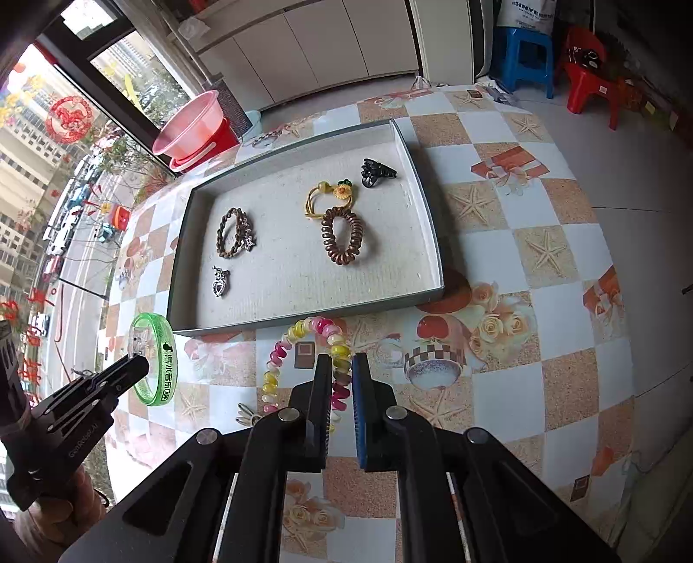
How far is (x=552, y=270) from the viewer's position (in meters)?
0.188

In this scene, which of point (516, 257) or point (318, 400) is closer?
point (318, 400)

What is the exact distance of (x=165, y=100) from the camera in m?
0.926

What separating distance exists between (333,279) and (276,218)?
0.107 m

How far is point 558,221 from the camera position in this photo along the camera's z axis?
7.73 inches

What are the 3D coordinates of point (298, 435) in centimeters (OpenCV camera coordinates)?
(-1.2, 4.2, 7.2)

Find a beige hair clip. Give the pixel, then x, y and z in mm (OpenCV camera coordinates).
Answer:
(247, 416), at (-92, 121, 236)

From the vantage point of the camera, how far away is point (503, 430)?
167 millimetres

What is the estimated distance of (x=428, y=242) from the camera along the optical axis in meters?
0.229

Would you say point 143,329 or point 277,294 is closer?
point 143,329

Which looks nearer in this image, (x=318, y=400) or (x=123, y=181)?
(x=318, y=400)

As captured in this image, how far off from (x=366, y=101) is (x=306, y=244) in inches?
9.95

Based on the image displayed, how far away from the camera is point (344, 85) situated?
1228mm

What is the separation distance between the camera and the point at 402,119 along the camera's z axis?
286 millimetres

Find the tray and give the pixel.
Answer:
[311,309]

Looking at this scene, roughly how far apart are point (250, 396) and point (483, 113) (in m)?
0.447

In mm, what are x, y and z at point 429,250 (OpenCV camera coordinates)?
(81, -41, 228)

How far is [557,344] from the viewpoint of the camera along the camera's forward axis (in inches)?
6.71

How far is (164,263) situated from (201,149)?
2.730 feet
